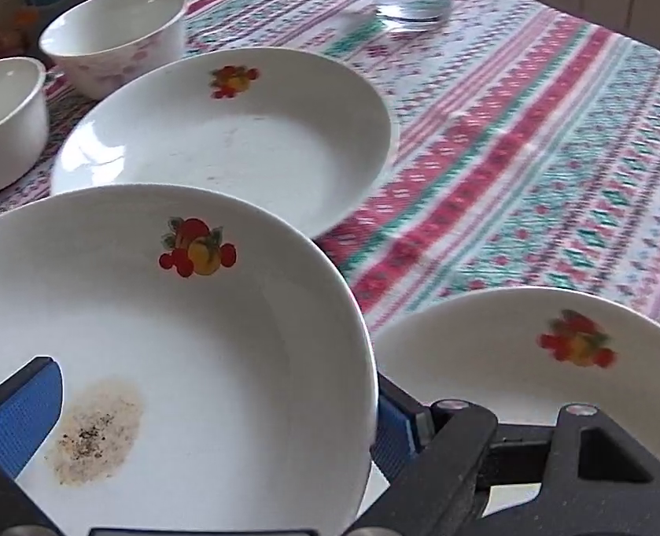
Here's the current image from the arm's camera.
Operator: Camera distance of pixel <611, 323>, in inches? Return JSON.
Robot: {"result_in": 8.2}
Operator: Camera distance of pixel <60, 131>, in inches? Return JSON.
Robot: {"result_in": 14.5}
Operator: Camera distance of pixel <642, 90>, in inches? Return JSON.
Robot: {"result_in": 14.1}
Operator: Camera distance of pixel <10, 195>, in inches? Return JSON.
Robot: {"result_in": 13.0}
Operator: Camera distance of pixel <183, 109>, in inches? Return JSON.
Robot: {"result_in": 13.8}
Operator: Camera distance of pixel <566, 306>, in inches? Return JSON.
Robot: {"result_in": 8.3}
